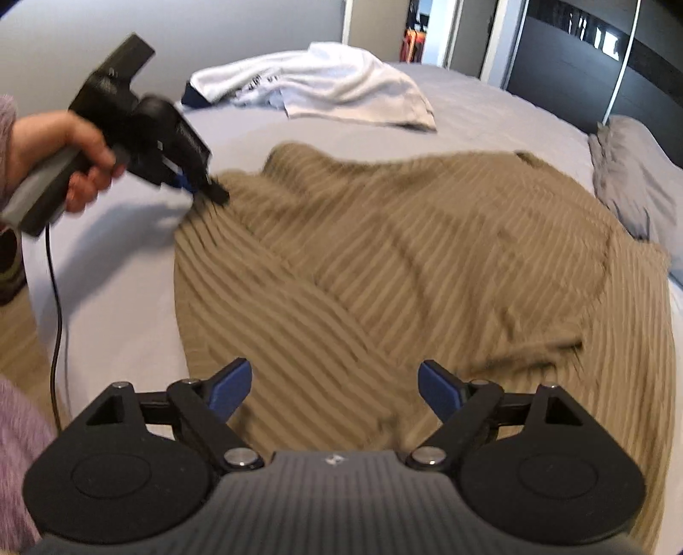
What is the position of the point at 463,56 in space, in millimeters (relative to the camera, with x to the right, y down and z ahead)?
(1387, -2554, 2608)

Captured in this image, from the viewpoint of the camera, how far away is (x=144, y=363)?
20.6 cm

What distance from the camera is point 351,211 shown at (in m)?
0.321

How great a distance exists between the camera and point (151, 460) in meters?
0.050

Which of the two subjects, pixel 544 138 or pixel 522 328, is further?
pixel 544 138

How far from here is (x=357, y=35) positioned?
1.626 meters

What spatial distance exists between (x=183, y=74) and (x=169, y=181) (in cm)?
131.0

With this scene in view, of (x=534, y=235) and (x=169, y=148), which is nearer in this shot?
(x=169, y=148)

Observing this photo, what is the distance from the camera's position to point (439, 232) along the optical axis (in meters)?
0.310

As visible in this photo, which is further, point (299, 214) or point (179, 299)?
point (299, 214)

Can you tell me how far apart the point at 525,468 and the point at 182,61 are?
1.640 metres

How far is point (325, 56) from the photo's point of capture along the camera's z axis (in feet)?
1.711

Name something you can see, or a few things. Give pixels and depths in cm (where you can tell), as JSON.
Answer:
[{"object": "grey pillow", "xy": [636, 179]}, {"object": "crumpled white garment", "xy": [325, 86], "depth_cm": 49.9}, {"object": "tan striped shirt", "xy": [427, 273], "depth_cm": 27.1}]

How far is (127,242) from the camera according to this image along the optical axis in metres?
0.284

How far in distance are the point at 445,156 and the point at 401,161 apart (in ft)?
0.300

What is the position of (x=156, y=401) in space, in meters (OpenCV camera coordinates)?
(-0.051, 0.032, 0.077)

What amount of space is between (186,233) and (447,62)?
368.3cm

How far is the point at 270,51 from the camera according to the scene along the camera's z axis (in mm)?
1348
